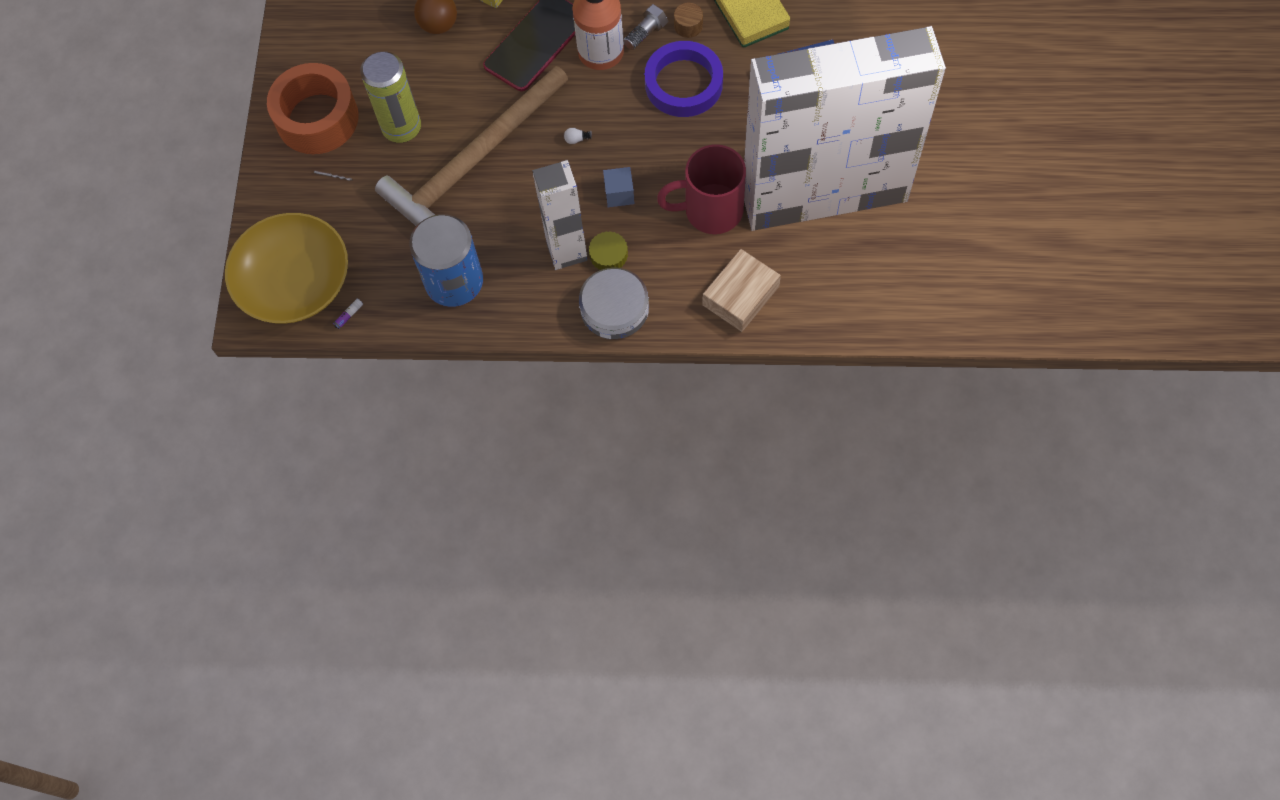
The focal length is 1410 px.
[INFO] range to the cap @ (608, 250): 6 feet.
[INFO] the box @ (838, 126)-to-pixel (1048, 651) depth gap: 2 feet.
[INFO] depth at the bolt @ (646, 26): 6 feet.
